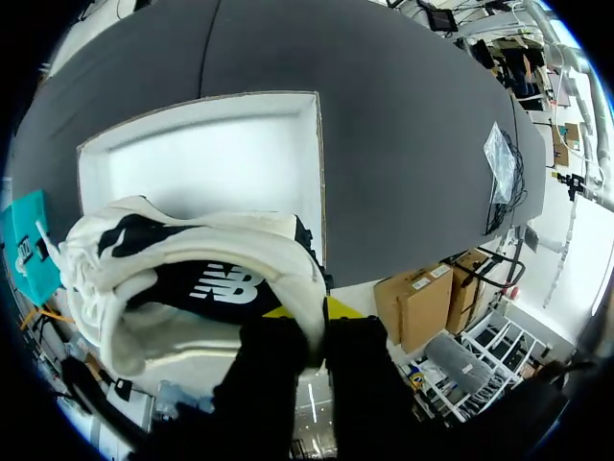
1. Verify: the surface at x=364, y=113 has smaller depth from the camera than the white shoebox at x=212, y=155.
no
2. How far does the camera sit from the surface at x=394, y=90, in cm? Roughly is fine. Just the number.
33
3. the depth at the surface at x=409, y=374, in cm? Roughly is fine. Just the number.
204
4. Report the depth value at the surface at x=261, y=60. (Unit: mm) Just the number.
253
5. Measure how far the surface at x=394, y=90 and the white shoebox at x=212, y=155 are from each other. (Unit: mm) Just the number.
374
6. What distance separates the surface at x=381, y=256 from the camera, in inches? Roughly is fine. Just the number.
17
